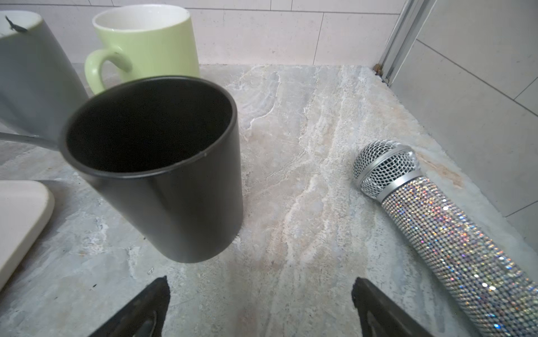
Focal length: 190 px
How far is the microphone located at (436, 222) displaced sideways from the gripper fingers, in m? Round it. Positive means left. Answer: -0.13
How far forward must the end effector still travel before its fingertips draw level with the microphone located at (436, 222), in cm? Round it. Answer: 4
